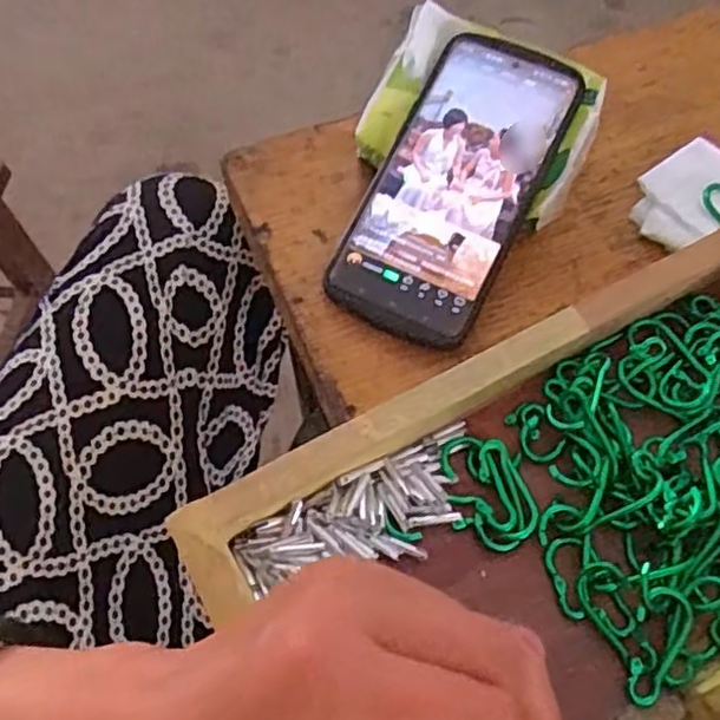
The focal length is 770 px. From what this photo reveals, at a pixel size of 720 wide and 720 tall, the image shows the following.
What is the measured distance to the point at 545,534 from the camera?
1.051ft

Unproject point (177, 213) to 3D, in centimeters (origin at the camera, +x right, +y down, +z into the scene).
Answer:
(-11.0, -8.8, 46.3)

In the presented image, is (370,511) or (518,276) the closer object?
(370,511)

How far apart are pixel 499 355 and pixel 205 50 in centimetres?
97.2

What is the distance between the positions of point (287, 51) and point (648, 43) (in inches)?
36.66

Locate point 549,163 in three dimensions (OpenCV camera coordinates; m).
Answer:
(0.099, -0.103, 0.402)

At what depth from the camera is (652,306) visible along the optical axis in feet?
1.198

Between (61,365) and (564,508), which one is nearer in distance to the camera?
(564,508)

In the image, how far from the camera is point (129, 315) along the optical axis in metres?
0.438

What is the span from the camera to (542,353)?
339mm

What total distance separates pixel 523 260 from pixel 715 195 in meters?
0.114

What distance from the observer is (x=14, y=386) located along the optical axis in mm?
425

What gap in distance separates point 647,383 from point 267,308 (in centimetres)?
24.0

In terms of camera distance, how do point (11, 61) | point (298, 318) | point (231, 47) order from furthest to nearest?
point (11, 61)
point (231, 47)
point (298, 318)

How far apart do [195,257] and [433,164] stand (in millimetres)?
151

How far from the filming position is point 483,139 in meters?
0.405

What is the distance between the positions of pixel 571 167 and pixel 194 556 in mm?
275

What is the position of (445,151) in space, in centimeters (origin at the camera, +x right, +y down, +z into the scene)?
(4.5, -10.9, 40.3)

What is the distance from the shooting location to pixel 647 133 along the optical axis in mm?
461

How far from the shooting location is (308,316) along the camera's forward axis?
393 millimetres

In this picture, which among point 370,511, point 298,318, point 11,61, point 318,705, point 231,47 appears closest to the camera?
point 318,705

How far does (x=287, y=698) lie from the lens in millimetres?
186

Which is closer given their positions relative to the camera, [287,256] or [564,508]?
[564,508]
